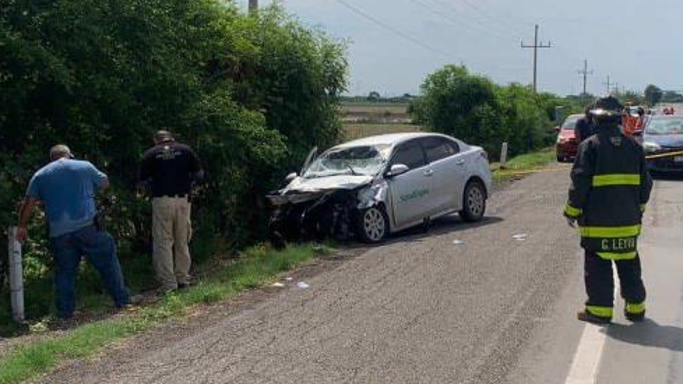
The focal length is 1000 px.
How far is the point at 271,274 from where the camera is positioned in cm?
1134

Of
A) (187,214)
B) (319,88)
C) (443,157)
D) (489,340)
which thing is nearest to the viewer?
(489,340)

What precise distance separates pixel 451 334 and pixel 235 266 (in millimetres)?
5565

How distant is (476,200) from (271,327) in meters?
8.13

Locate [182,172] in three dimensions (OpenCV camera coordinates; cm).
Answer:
(-179, -22, 1135)

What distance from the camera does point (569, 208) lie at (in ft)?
25.8

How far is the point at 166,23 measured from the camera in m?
12.9

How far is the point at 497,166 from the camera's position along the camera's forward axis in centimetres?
3245

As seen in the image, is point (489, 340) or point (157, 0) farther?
point (157, 0)

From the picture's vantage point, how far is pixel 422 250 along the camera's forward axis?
41.5ft

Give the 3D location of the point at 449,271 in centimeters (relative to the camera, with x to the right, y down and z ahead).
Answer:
(116, 86, 1076)

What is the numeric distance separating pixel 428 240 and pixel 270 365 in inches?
278

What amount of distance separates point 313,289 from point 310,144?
8.95 metres

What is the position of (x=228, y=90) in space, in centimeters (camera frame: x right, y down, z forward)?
(-175, -158, 1551)

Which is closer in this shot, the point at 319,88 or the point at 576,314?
the point at 576,314

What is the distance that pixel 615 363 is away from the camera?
664cm

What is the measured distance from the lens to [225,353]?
7.29m

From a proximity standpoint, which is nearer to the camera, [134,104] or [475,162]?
[134,104]

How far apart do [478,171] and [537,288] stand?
665 cm

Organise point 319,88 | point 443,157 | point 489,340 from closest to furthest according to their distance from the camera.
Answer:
point 489,340 → point 443,157 → point 319,88

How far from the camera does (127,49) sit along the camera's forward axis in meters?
12.7

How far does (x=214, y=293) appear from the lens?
9.98 meters

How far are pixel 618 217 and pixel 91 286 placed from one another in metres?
6.87
